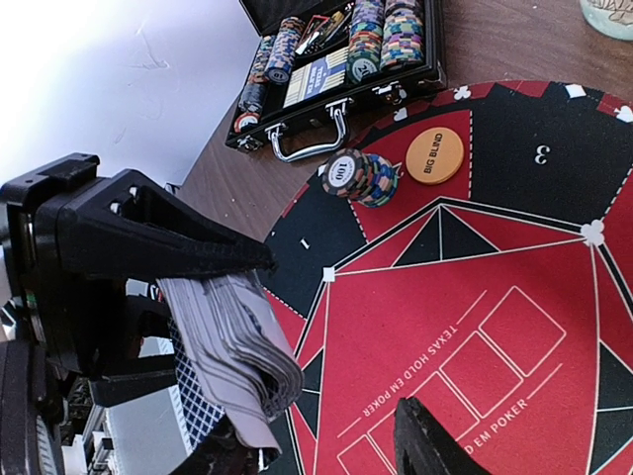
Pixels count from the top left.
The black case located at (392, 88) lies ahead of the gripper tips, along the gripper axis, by 22.7 centimetres.
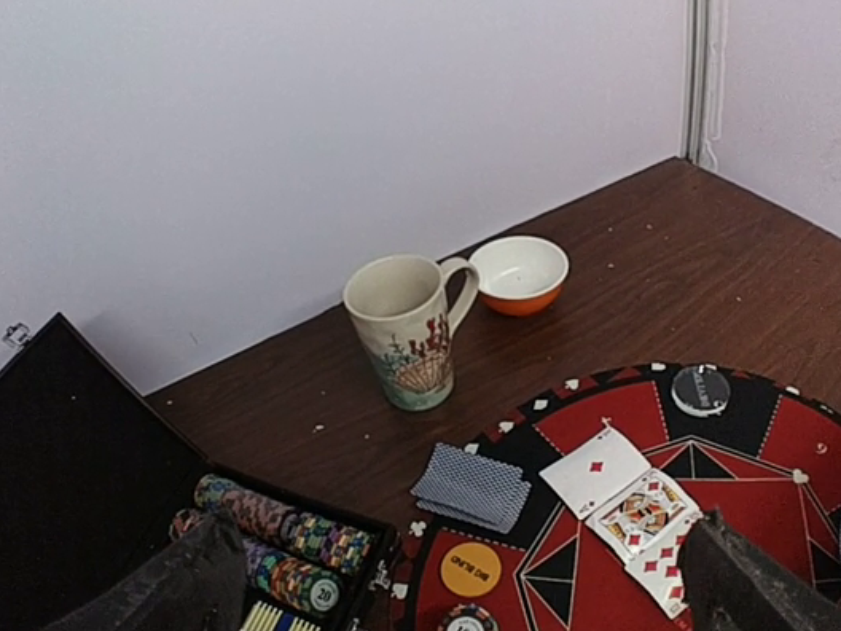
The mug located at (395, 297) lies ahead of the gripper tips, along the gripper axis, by 40.0 centimetres.
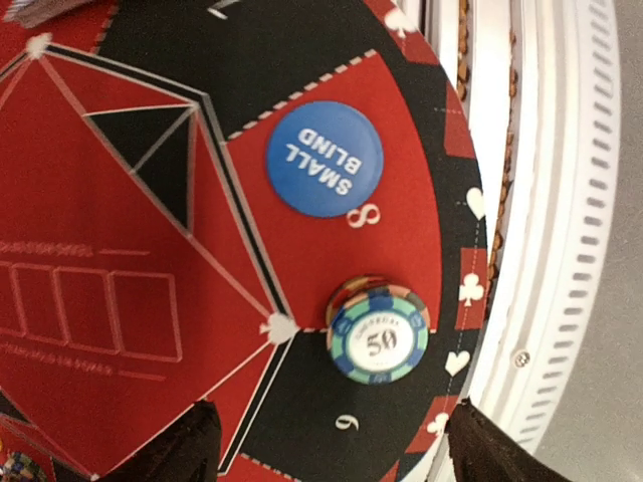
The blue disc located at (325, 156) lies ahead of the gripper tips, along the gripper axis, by 7.5 centimetres.
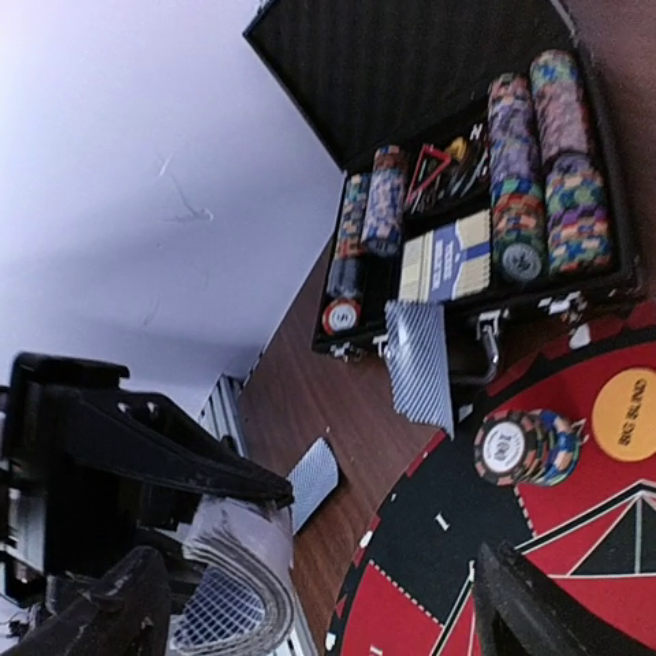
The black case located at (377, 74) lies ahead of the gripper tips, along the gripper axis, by 40.9 centimetres.
